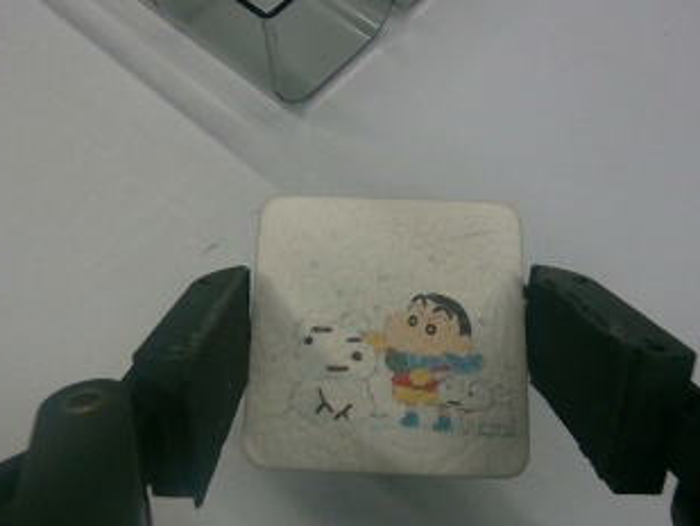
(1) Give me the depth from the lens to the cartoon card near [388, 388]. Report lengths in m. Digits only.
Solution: 0.091
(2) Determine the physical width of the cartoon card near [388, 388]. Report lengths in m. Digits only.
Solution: 0.051
